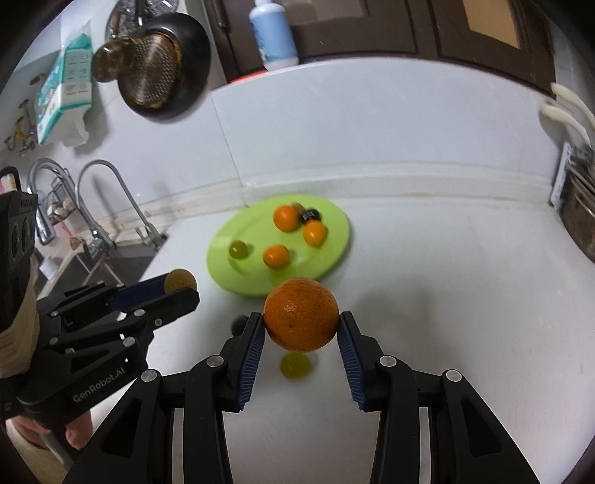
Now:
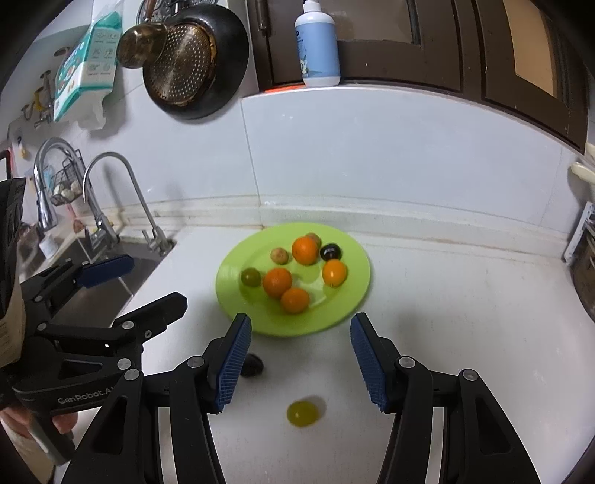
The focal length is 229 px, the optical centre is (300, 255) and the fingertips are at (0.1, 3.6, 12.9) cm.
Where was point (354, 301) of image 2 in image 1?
[336, 255]
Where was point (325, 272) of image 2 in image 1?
[306, 233]
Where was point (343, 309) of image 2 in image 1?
[326, 263]
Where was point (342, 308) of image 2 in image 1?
[324, 263]
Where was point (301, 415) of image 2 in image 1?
[293, 367]
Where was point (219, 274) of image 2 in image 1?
[210, 254]
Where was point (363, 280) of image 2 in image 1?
[343, 237]
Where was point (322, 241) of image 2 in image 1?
[303, 206]
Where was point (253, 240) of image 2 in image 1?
[238, 219]
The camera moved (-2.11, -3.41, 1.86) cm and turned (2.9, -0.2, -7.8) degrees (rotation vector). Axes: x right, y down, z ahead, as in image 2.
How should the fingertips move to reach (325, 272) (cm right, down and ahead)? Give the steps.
In image 1: (306, 233)
Lens distortion: small
With the camera's turn undone = (306, 233) rotated by (-2.9, 0.2, 7.8) degrees = (309, 246)
Shift in y = 246 - 272 = -26 px
Pixels from centre = 246 - 255 = -9 px
Depth = (focal length * move down - pixels from centre * move ahead) / shift = (229 * (-3.41) - (-9) * 1.86) / (-26) = (-780.89 - (-16.74)) / (-26) = -764.15 / (-26) = 29.4 cm
Right of the camera = (x - centre x) * depth / focal length = (325 - 300) * 29.4 / 229 = 3.2 cm
Down from the camera = (y - centre y) * depth / focal length = (272 - 255) * 29.4 / 229 = 2.2 cm
Offset = (right, down, depth) - fingertips = (3.2, 2.2, 29.4) - (0.1, 3.6, 12.9) = (3.1, -1.4, 16.5) cm
Would the fingertips close on that exact spot? no
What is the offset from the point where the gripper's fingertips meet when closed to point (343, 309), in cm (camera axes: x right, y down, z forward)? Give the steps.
In image 1: (326, 263)
Lens distortion: small
With the camera's turn undone = (326, 263) rotated by (-2.9, 0.2, 7.8) degrees = (325, 278)
Shift in y = 278 - 309 = -31 px
Pixels from centre = 278 - 255 = 23 px
Depth = (focal length * move down - pixels from centre * move ahead) / shift = (229 * (-3.41) - 23 * 1.86) / (-31) = (-780.89 - 42.78) / (-31) = -823.67 / (-31) = 26.6 cm
Right of the camera: about 5.2 cm
Down from the camera: about 6.4 cm
Offset = (right, down, depth) - fingertips = (5.2, 6.4, 26.6) - (0.1, 3.6, 12.9) = (5.1, 2.8, 13.7) cm
Would the fingertips close on that exact spot? no
